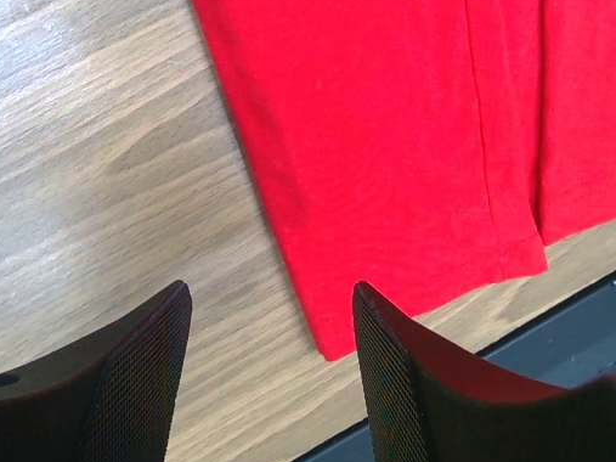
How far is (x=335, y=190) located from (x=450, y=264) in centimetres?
7.2

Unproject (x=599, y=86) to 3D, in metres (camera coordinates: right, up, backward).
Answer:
(0.135, 0.067, -0.224)

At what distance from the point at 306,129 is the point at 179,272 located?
77 millimetres

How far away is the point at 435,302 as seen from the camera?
0.232 m

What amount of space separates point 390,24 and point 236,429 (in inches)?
7.71

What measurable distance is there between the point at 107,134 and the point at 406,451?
0.460ft

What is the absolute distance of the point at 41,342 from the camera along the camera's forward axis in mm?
184

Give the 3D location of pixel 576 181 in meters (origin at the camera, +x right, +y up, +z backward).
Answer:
(0.131, 0.024, -0.237)

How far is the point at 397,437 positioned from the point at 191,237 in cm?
12.4

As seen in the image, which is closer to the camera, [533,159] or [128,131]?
[128,131]

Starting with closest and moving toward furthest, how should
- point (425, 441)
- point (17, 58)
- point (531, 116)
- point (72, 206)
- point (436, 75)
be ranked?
point (425, 441) < point (17, 58) < point (72, 206) < point (436, 75) < point (531, 116)

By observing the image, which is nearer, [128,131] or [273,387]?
[128,131]

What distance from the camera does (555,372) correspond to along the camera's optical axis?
11.83 inches

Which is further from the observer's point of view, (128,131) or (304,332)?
(304,332)

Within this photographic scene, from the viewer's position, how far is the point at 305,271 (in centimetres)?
20.3

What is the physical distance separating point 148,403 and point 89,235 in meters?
0.093

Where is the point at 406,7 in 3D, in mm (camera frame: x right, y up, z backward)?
(37, 84, -180)

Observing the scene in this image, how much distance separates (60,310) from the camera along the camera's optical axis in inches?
7.14

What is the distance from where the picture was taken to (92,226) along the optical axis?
0.174 meters

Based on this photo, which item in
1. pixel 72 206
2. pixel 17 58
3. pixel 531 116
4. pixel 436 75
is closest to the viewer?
pixel 17 58

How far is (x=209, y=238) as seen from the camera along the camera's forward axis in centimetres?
19.2

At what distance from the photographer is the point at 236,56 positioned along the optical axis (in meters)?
0.165

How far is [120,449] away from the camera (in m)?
0.088
